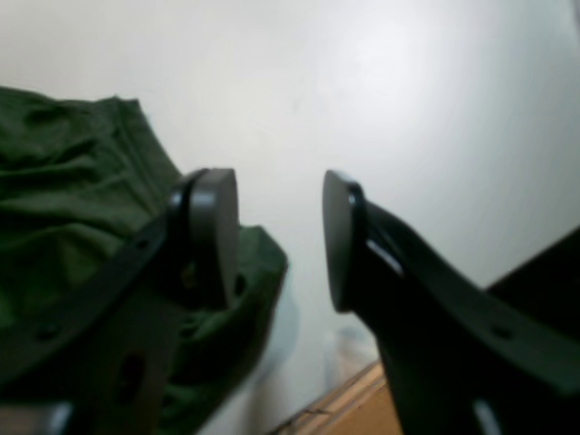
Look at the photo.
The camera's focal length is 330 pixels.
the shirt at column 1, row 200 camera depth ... 23.6 centimetres
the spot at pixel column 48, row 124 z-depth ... 25.5 centimetres
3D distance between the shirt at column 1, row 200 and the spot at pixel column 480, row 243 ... 31.4 centimetres
